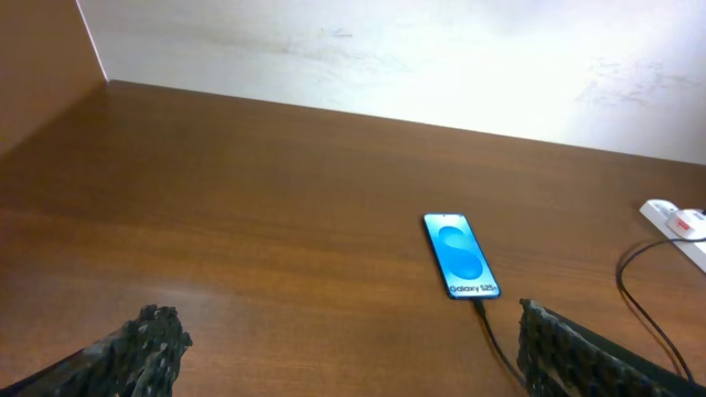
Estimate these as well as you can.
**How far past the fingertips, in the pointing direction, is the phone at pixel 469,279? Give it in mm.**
329 mm in the pointing direction.

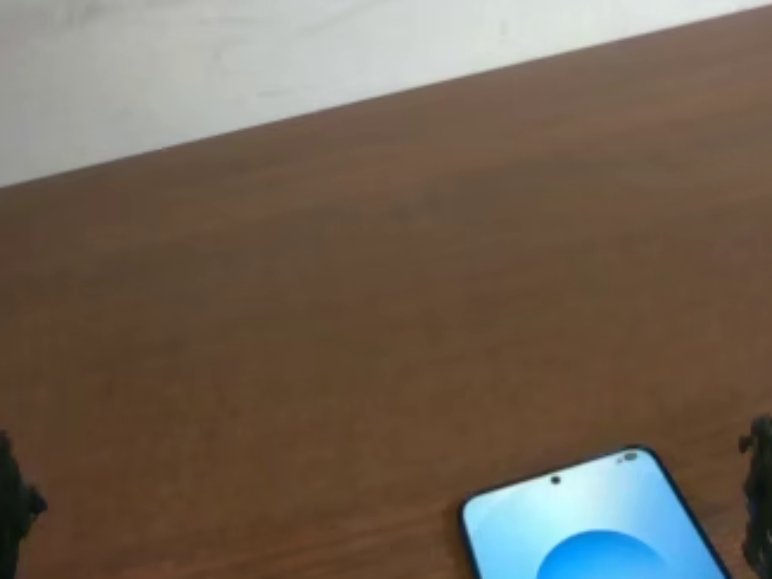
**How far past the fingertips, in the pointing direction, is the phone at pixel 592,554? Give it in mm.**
104 mm in the pointing direction.

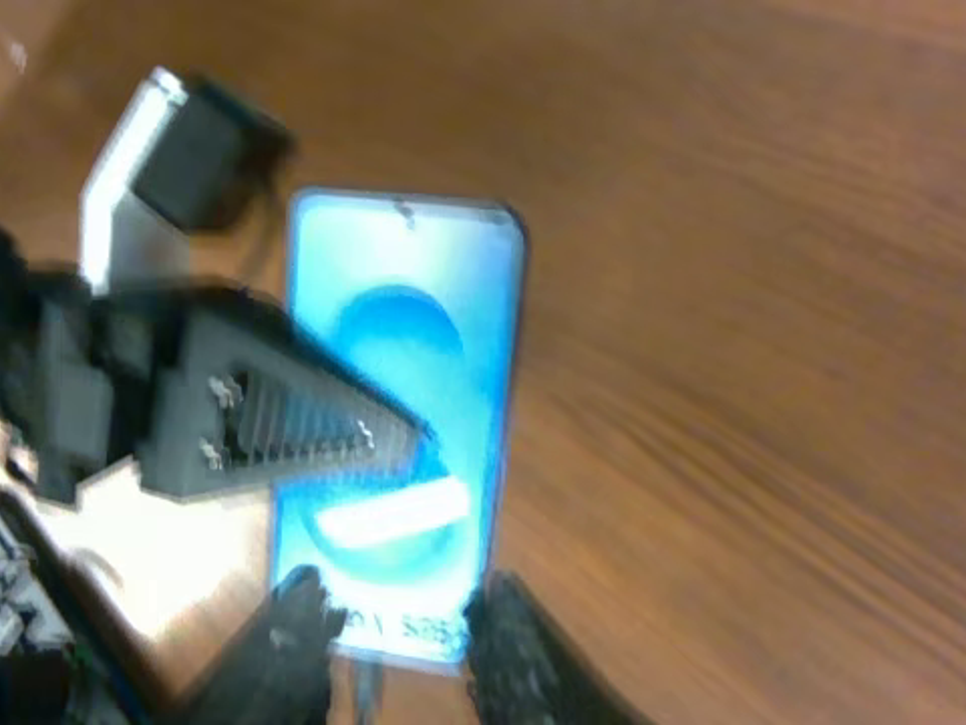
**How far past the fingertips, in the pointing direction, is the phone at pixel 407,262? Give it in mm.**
119 mm in the pointing direction.

